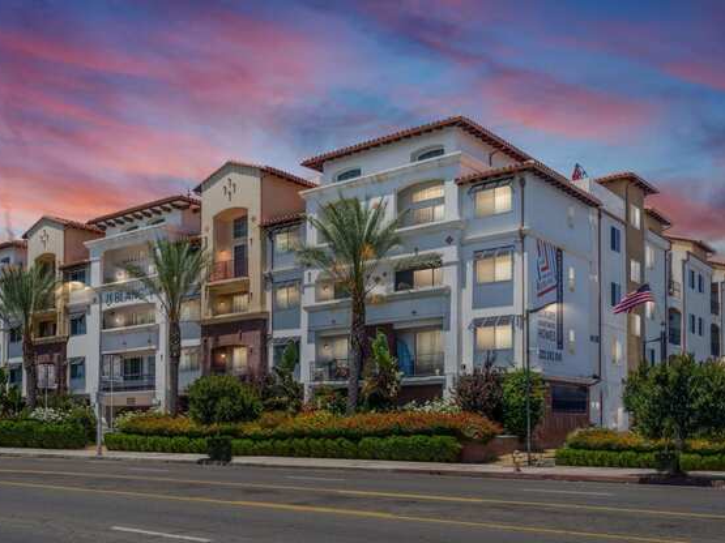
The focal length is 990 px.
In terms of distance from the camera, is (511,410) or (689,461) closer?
(689,461)

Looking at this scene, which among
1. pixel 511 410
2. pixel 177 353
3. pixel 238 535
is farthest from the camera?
pixel 177 353

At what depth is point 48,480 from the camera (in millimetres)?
25940

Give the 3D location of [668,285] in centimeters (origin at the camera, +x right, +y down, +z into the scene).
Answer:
(1911, 86, 6222)

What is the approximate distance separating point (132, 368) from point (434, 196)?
2892 cm

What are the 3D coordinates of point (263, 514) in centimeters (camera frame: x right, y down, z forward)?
(-172, 422, 1710)

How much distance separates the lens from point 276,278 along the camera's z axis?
56.9 m

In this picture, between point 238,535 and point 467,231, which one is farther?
point 467,231

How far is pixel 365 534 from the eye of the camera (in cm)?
1450

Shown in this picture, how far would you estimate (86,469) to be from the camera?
32.8 meters

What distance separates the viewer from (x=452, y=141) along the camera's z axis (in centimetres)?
4866

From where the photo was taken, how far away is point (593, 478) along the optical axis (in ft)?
96.9

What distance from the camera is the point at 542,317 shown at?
46.1 metres

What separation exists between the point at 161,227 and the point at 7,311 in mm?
14323

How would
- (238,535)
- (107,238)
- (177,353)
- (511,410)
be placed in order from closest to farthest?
(238,535) < (511,410) < (177,353) < (107,238)

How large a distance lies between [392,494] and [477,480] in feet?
25.1

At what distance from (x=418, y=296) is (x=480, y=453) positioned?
39.7 ft

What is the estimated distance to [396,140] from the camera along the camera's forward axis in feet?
167

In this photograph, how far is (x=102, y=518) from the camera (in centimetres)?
1662

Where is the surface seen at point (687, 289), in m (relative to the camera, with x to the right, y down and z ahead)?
(21.48, 1.16, 65.74)

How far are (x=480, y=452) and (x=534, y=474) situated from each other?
24.7ft

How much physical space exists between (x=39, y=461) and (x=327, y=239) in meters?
16.2

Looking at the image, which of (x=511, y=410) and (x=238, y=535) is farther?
(x=511, y=410)
